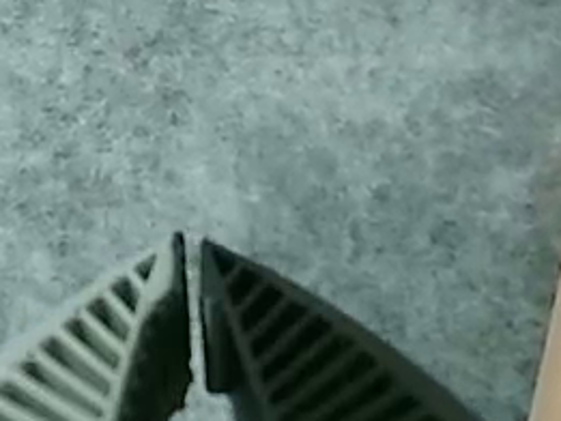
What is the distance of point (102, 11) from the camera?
0.186m

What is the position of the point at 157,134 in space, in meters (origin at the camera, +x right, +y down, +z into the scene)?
(-0.023, -0.014, 0.183)

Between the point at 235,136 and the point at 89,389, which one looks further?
the point at 235,136

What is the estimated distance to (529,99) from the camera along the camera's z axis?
0.607ft

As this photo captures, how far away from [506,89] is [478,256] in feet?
0.108

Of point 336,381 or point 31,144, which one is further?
point 31,144

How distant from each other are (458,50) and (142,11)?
2.43 inches

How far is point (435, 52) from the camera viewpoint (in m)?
0.186

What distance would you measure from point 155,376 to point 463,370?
84 millimetres

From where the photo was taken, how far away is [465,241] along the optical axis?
0.595 feet

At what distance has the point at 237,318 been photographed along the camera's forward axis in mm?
113

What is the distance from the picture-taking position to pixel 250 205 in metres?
0.182

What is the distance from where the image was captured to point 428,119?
18.4 centimetres

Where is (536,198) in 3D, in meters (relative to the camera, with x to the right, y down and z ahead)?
(0.048, -0.002, 0.183)

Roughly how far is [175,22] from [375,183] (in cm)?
5.0

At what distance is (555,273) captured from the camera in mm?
181

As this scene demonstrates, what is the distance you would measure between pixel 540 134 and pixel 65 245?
92mm

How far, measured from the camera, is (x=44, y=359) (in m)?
0.105

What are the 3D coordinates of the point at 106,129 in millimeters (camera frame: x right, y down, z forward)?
(-33, -15, 183)

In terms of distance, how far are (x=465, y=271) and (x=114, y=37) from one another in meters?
0.080

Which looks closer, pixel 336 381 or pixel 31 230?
pixel 336 381
